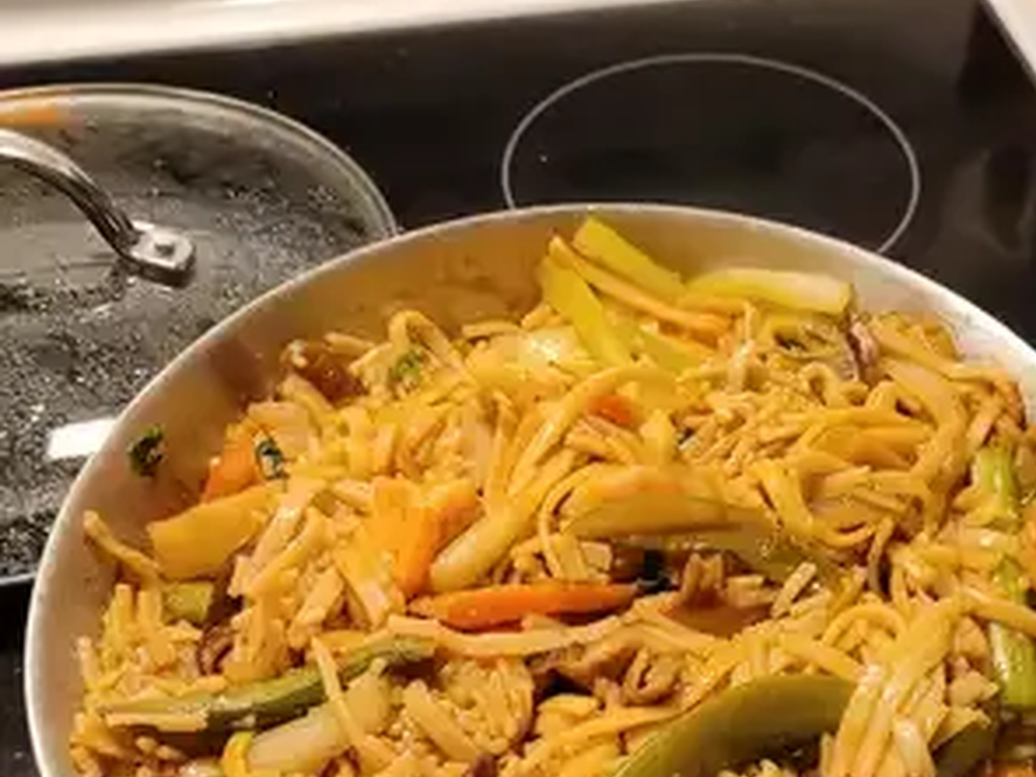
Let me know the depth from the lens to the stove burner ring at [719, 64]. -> 109.2 centimeters.
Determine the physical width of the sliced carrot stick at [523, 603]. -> 0.9 centimeters.
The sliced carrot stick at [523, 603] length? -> 5.9 centimeters.
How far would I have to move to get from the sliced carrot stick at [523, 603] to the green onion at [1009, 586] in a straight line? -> 13.5 centimeters.
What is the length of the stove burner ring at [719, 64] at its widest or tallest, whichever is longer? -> 14.4 centimeters.
